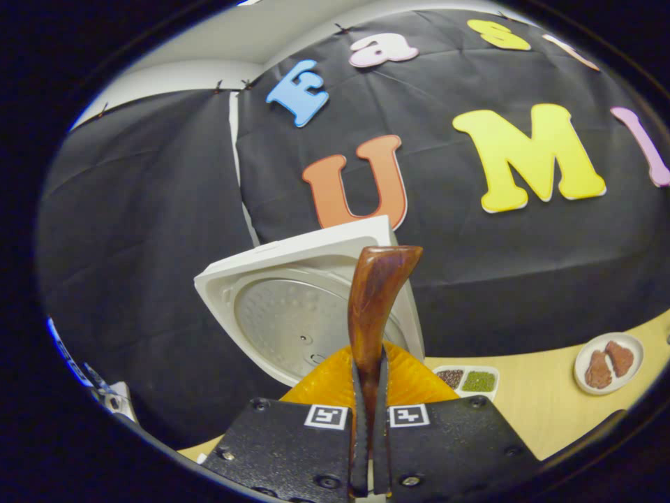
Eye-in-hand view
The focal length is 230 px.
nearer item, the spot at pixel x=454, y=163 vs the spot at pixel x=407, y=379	The spot at pixel x=407, y=379.
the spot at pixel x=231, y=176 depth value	753 mm.
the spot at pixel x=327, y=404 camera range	73 mm.
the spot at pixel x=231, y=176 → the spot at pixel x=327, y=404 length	881 mm.
